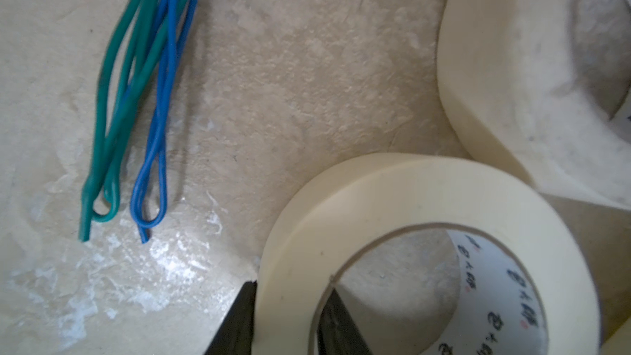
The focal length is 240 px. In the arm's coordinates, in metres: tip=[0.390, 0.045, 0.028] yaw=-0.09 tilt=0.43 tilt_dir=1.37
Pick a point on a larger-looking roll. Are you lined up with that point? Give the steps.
Larger-looking roll: pixel (522, 329)
Spot straight below the gripper: (289, 295)
Offset right in the image ≈ 0.080 m
Offset up in the image ≈ -0.004 m
Image right, in the arm's axes = (cos(yaw), sin(yaw)) = (cos(-0.09), sin(-0.09)) = (0.996, -0.090)
Image up, in the arm's axes = (-sin(yaw), cos(yaw)) = (0.090, 0.996)
Move = offset right × image right + offset up × image up = 0.080 × (0.996, -0.090) + (-0.004) × (0.090, 0.996) = (0.079, -0.011) m
Goal = tip + move = (0.390, 0.045) + (0.079, -0.011) = (0.469, 0.034) m
Distance to move = √(0.079² + (-0.011)²) = 0.080 m
Lined up (within 0.02 m)? 0.080 ≥ 0.02, so no
